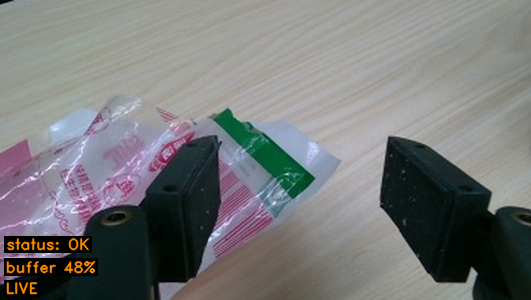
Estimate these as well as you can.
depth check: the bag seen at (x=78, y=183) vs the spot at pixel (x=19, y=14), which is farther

spot at pixel (x=19, y=14)

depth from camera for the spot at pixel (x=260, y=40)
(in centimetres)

27.2

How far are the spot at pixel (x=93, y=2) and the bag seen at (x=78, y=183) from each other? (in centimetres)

27.0

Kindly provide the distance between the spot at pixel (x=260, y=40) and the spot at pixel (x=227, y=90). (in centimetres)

6.3

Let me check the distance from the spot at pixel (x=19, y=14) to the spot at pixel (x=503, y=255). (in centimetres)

44.8

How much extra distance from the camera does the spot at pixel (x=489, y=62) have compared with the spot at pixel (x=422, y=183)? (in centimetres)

14.5

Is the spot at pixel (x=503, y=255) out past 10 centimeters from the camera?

no

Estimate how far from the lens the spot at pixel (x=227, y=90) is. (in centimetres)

23.9

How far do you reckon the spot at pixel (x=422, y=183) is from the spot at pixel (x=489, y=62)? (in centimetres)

20.3

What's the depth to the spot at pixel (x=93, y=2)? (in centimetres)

34.6

